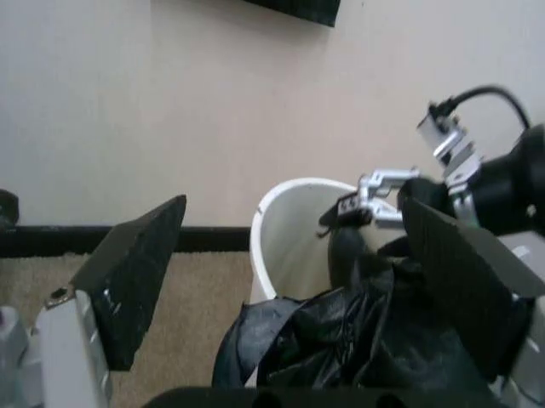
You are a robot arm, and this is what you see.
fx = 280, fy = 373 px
the spot at pixel (499, 109) depth from viewpoint (centimeters): 73.3
estimated depth of the spot at pixel (160, 99) (centimeters): 47.7
the spot at pixel (240, 48) or the spot at pixel (496, 212) in front: spot at pixel (496, 212)
distance from camera to the spot at pixel (123, 68) (centimeters): 43.8
distance from camera to the spot at pixel (306, 282) (centimeters): 43.3
3D dist the spot at pixel (499, 109) to the spot at pixel (496, 212) (centimeters): 69.5
